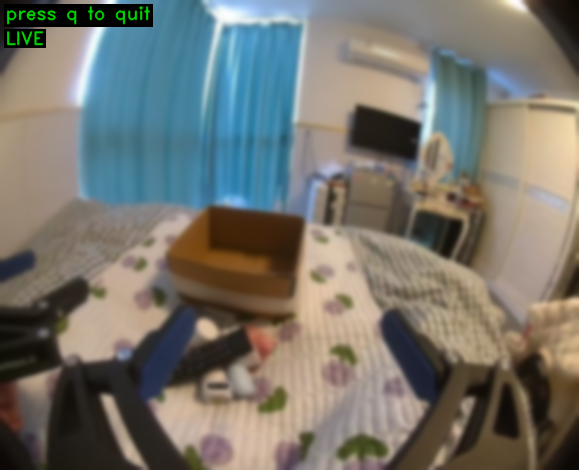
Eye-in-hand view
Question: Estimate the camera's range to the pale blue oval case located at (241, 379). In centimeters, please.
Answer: I'd say 24.7 cm.

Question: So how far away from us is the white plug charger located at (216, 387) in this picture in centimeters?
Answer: Depth: 22.3 cm.

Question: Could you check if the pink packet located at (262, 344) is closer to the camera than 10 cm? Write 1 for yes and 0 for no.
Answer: 0

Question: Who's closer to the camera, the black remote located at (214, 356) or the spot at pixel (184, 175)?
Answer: The black remote located at (214, 356) is the nearer one.

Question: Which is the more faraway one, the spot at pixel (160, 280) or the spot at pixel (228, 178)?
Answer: Probably the spot at pixel (228, 178).

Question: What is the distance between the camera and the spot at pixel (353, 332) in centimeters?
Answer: It's 31.9 cm away.

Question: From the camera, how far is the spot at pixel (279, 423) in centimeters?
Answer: 21.0 cm or so.

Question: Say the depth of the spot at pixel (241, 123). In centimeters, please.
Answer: It's roughly 202.5 cm from the lens.

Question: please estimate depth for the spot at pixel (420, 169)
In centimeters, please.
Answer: It's about 186.2 cm away.

